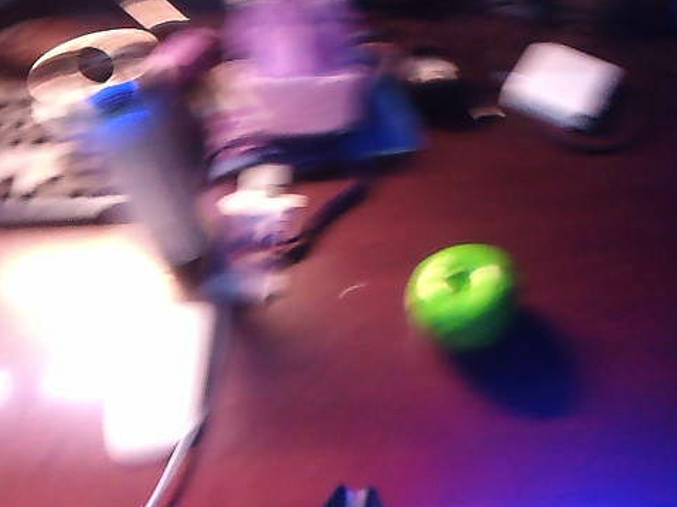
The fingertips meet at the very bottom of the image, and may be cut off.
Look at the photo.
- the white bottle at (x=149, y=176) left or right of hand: left
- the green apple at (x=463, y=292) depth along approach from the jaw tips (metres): 0.331
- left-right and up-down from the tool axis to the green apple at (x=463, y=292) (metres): right by 0.040 / down by 0.183
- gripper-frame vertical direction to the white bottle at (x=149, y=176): down
